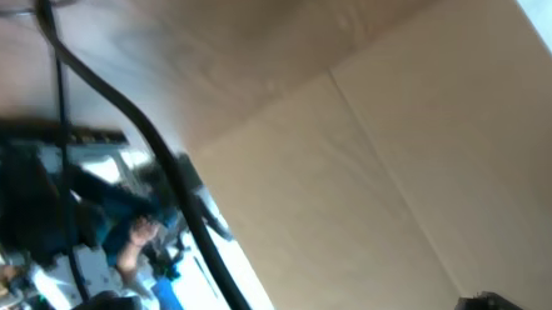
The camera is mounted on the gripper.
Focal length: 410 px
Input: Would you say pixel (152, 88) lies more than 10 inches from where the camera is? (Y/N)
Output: Y
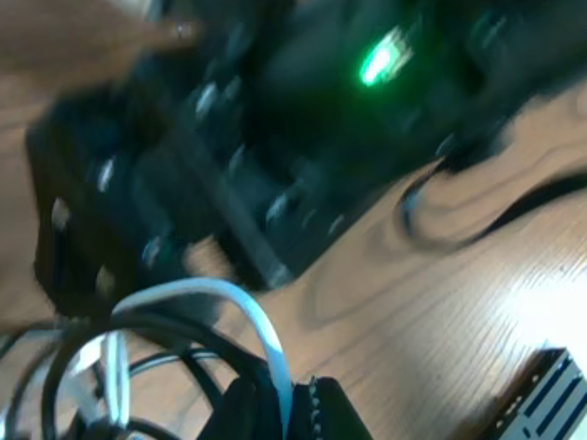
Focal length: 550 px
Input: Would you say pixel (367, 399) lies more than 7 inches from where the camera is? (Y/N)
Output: Y
